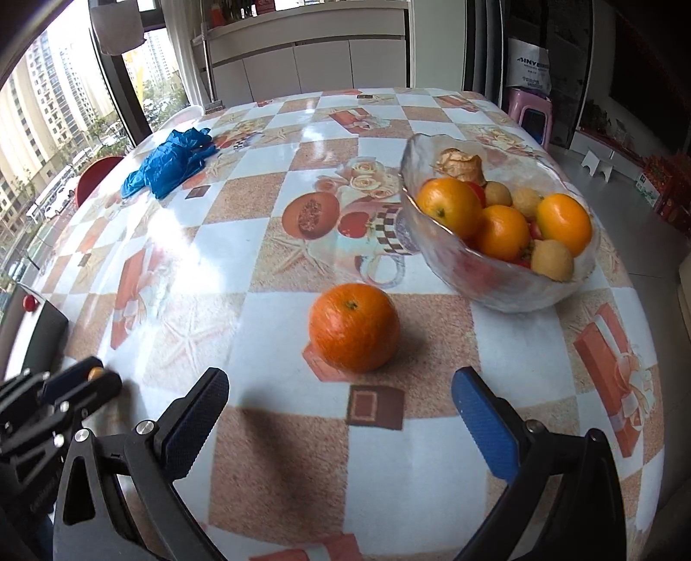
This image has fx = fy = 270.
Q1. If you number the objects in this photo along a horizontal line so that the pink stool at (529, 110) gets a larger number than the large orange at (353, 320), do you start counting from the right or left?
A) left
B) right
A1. A

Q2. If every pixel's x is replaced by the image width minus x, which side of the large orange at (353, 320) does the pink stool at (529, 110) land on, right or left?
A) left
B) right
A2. A

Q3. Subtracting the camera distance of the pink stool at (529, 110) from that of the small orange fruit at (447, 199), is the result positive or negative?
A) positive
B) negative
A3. B

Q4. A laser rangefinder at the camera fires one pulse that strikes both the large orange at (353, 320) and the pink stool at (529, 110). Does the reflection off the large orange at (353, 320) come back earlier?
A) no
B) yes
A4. B

